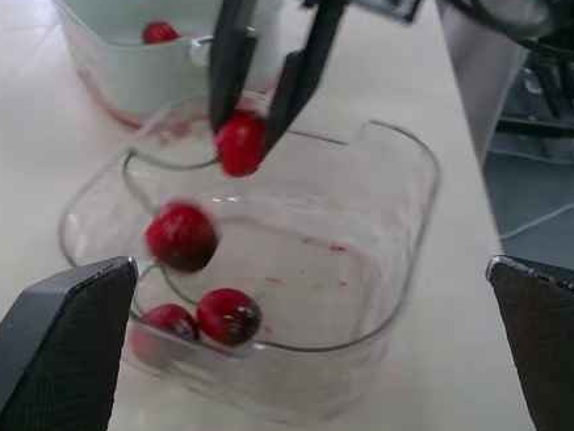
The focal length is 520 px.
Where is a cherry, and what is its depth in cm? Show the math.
Position in the image: (181, 235)
Edge pixels: (155, 217), (211, 257)
Apparent size = sqrt((211 - 155)**2 + (257 - 217)**2) = 69 px
Real size ~ 3.2 cm
Distance from the camera = focal length * real size / apparent size = 520 * 3.2 / 69 = 24.1 cm
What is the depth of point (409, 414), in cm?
23.1
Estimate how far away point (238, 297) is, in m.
0.249
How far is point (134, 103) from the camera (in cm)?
35.3
